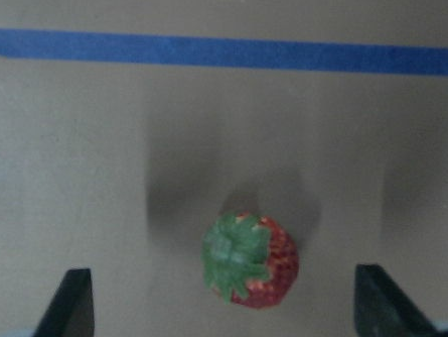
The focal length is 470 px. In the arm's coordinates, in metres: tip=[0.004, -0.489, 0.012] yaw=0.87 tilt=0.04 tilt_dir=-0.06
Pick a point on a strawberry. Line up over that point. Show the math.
Strawberry: at (250, 254)
Where the gripper would land: (221, 281)
Gap right in the picture ≈ 0.009 m
Gap up in the picture ≈ 0.014 m
Picture right, in the arm's axes = (cos(yaw), sin(yaw)) = (cos(0.87), sin(0.87)) = (0.645, 0.764)
Picture up, in the arm's axes = (-sin(yaw), cos(yaw)) = (-0.764, 0.645)
Move = gap right × picture right + gap up × picture up = 0.009 × (0.645, 0.764) + 0.014 × (-0.764, 0.645) = (-0.005, 0.016) m
Goal = tip + move = (0.004, -0.489) + (-0.005, 0.016) = (-0.001, -0.473) m
Length of the move = √((-0.005)² + 0.016²) = 0.017 m
Already lined up (within 0.02 m)? 0.017 < 0.02, so yes
